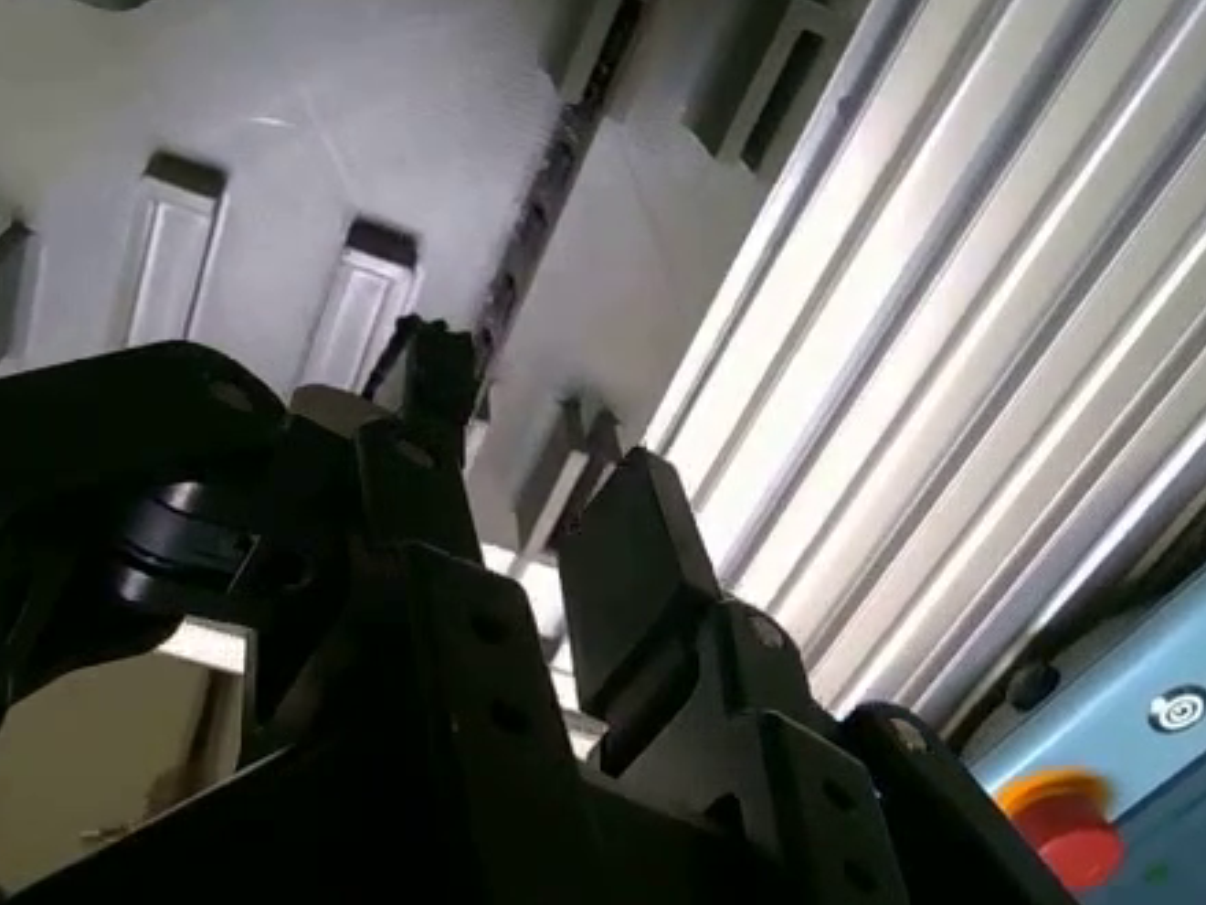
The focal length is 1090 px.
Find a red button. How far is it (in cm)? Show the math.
Location: (1062, 826)
Edges: (1042, 798), (1109, 878)
Span in pixels = sqrt((1109 - 1042)^2 + (878 - 798)^2) = 104 px
True span: about 3.0 cm
Distance from the camera = focal length * true span / span in pixels = 1090 * 3.0 / 104 = 31.4 cm
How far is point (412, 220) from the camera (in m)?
0.254
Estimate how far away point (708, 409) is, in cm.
29.3
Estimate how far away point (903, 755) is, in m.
0.108
